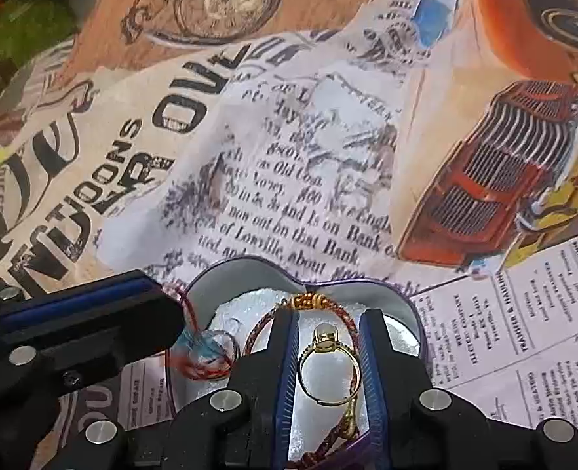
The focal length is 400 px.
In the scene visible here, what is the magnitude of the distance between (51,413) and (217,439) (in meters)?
0.038

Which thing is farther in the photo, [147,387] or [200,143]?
[200,143]

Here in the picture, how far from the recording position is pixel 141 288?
111mm

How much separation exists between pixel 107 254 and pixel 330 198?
12.3 cm

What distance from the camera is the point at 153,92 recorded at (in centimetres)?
27.0

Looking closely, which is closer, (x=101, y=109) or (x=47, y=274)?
(x=47, y=274)

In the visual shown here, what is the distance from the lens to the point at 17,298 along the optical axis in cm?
10.1

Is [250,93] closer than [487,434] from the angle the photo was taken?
No

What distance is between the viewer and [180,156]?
0.225 m

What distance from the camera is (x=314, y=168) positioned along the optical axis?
0.213 meters

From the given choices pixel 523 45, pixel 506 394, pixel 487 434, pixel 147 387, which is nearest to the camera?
pixel 487 434

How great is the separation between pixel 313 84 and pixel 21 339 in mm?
209

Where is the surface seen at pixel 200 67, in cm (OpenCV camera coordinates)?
(-6.5, -11.8, 26.8)

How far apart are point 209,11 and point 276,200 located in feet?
1.088

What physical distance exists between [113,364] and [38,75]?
1070mm

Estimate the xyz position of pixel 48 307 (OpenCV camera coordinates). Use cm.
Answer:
(-6.7, 2.0, 9.7)

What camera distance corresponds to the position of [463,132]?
208mm

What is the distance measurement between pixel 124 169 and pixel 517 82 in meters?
0.316

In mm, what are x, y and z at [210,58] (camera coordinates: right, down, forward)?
(-61, -132, 280)

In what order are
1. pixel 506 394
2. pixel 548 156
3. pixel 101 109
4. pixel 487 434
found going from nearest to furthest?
pixel 487 434, pixel 506 394, pixel 548 156, pixel 101 109

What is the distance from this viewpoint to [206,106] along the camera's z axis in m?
0.257

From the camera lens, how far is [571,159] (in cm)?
19.6

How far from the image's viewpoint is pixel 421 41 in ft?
1.207
